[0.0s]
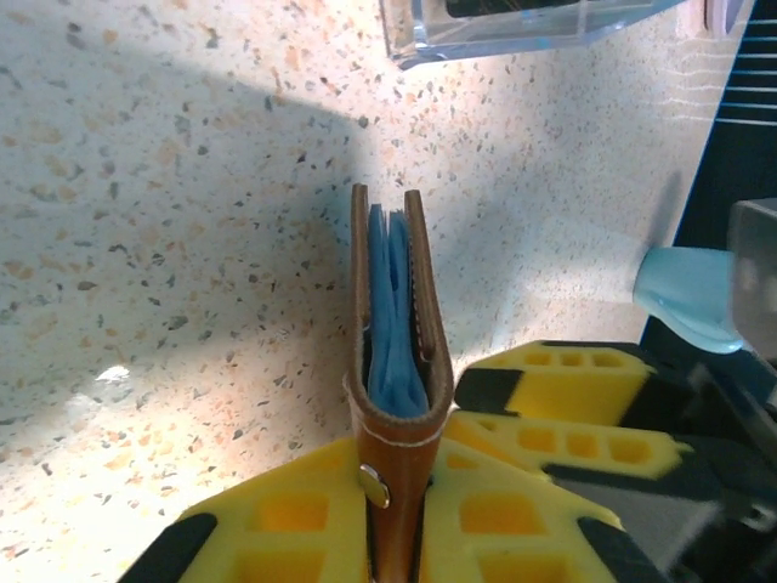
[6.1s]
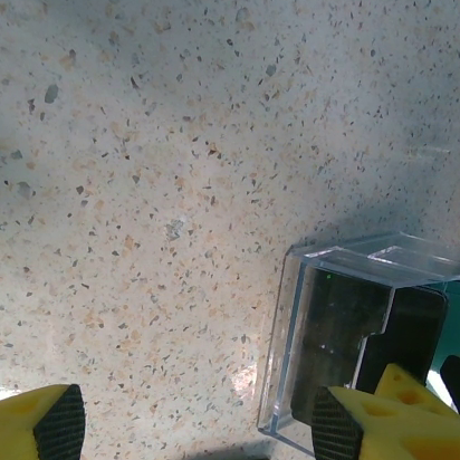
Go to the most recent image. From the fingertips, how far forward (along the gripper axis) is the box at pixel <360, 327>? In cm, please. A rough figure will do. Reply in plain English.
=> 9 cm ahead.
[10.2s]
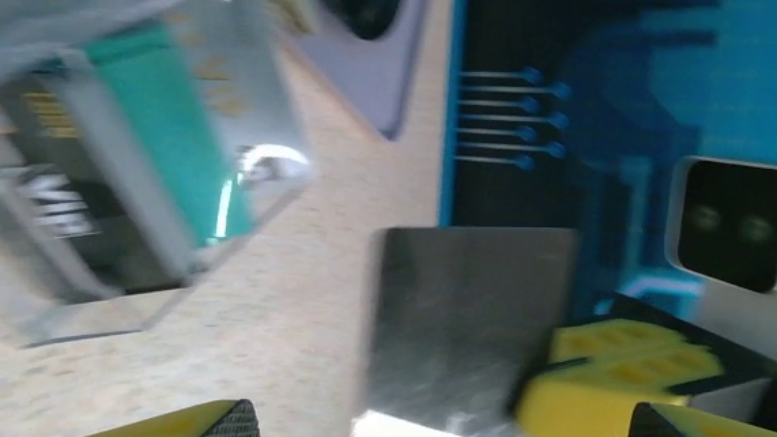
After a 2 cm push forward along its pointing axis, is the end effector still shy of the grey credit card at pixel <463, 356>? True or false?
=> true
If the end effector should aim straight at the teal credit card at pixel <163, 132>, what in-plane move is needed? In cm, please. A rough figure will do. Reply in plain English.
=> Approximately 10 cm left and 2 cm up.
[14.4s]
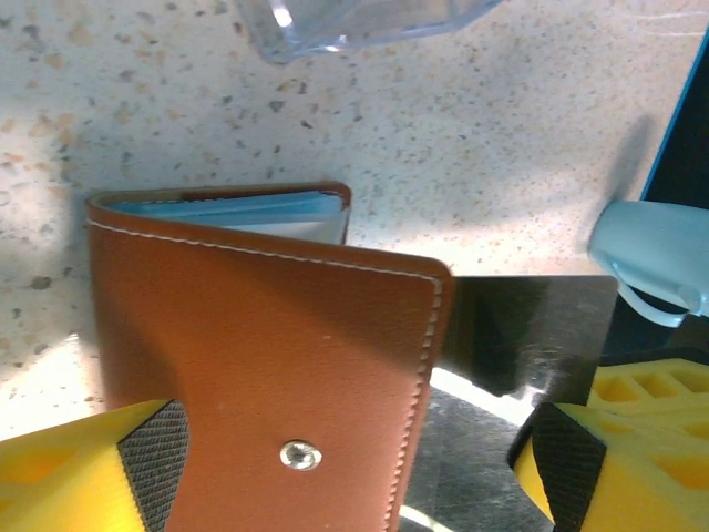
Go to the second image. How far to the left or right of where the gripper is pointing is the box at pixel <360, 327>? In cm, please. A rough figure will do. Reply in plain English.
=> Should be 7 cm right.
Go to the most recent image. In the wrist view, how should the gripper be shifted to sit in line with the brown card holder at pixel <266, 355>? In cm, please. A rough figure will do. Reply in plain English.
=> About 2 cm left and 1 cm up.
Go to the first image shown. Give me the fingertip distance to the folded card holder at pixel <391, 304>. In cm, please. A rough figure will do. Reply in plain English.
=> Close to 3 cm.
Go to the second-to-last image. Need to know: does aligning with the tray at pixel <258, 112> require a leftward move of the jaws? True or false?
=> true
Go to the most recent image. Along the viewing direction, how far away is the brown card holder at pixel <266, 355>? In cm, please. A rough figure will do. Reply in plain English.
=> The depth is 9 cm.
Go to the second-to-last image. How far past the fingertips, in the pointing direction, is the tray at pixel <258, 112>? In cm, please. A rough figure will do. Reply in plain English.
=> 16 cm.
